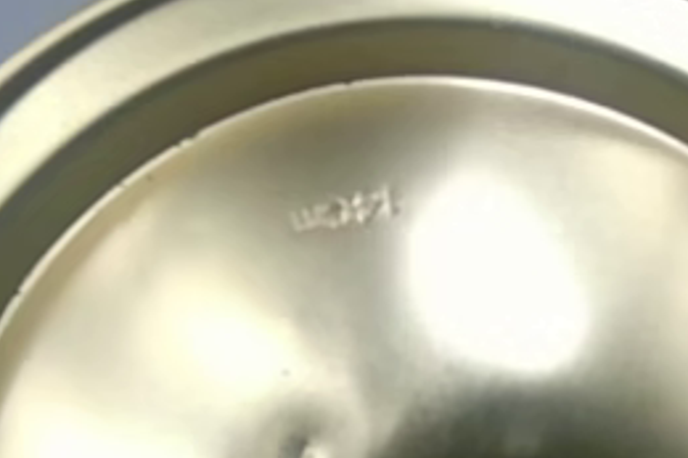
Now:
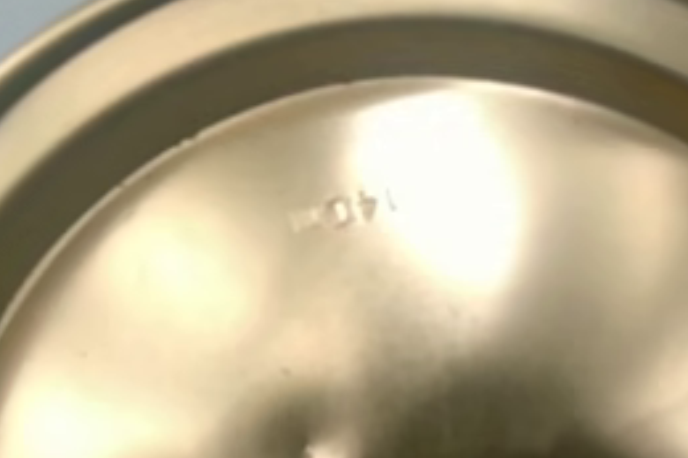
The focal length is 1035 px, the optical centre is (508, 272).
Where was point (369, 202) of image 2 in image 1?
moved
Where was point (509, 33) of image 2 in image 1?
moved
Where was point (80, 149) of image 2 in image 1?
moved
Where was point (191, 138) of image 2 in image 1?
moved
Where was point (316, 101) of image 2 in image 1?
moved
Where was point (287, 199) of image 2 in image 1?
moved
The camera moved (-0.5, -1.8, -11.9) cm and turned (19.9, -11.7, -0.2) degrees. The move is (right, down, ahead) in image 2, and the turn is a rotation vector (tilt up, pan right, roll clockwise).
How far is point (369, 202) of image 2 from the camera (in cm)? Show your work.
Match in image 1: it moved, so can't triangulate
Depth by eye ≈ 13.6 cm
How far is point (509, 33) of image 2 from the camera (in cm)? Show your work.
Match in image 1: it moved, so can't triangulate
Depth by eye ≈ 12.9 cm
